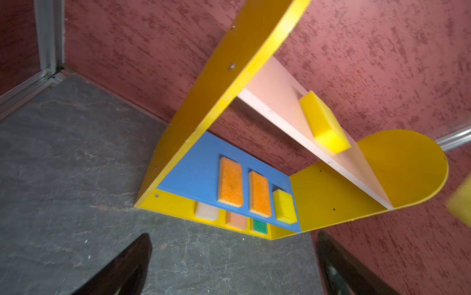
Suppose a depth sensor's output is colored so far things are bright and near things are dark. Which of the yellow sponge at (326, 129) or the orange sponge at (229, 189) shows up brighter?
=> the orange sponge
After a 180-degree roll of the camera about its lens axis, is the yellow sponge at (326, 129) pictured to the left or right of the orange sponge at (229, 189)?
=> left
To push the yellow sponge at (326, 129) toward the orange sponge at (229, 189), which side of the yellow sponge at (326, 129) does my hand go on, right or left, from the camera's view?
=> right
